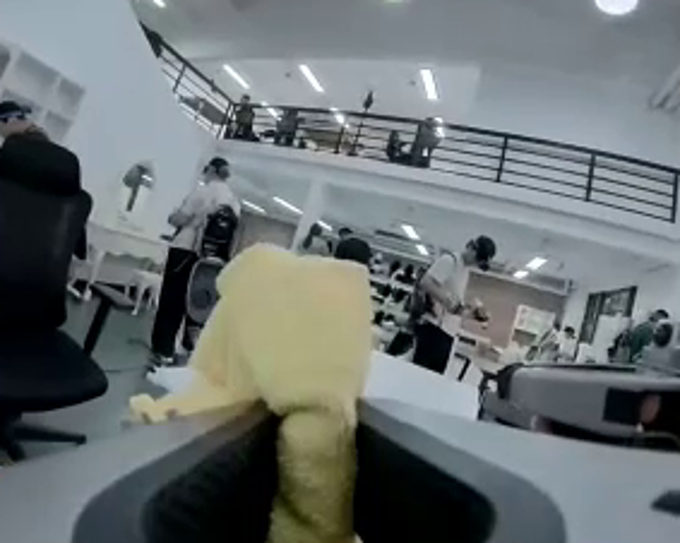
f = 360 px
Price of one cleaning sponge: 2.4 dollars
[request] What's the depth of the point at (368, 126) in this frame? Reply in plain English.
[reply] Along the camera's viewing axis, the point at (368, 126) is 20.0ft out.
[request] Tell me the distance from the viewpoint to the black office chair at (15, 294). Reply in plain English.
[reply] The black office chair at (15, 294) sits 3.3ft from the camera.
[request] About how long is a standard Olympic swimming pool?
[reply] 50 metres
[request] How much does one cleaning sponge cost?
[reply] One cleaning sponge costs 2.4 dollars.
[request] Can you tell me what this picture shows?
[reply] A gripper's view of a soft yellow item in a bright, busy workspace, with people standing around and a railed balcony above.
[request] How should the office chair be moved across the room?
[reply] Roll it gently by its backrest.
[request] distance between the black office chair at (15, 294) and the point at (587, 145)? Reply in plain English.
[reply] The distance of the black office chair at (15, 294) from the point at (587, 145) is about 22.5ft.
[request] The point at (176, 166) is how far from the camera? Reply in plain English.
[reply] From the look of it, the point at (176, 166) is 13.2ft from the camera.
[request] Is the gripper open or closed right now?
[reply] Closed around something soft.
